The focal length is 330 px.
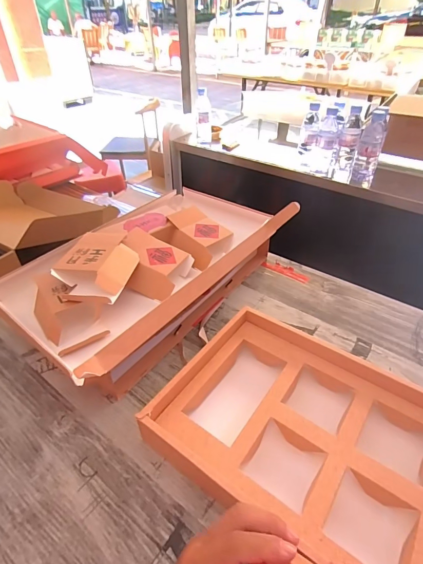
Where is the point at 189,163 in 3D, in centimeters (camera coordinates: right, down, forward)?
(-14.0, -74.0, 208.0)

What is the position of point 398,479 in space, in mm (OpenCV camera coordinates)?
(233, 246, 415)

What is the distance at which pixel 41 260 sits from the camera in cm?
63.4

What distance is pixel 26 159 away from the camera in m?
1.111

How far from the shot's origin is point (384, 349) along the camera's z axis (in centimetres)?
61.2

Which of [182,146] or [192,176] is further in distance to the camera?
[192,176]

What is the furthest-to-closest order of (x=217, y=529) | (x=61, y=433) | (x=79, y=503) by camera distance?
(x=61, y=433)
(x=79, y=503)
(x=217, y=529)

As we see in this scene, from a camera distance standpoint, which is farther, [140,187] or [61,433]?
[140,187]

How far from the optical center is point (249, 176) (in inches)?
82.18

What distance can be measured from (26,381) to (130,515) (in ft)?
0.950

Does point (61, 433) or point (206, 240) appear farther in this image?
point (206, 240)

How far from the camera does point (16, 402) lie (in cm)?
53.7

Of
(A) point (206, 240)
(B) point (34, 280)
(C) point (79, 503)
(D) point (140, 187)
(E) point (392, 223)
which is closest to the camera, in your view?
(C) point (79, 503)

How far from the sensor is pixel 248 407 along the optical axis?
1.674ft

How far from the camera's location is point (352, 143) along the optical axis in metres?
1.006

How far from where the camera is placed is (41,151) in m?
1.142

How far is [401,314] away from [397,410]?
0.264 metres

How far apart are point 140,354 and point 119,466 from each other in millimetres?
185

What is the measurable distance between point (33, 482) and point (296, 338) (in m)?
0.440

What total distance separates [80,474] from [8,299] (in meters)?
0.327

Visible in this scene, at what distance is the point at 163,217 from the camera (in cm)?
75.9

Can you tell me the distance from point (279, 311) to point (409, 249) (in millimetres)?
638

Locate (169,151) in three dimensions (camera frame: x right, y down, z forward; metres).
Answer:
(-0.169, -0.527, 1.341)
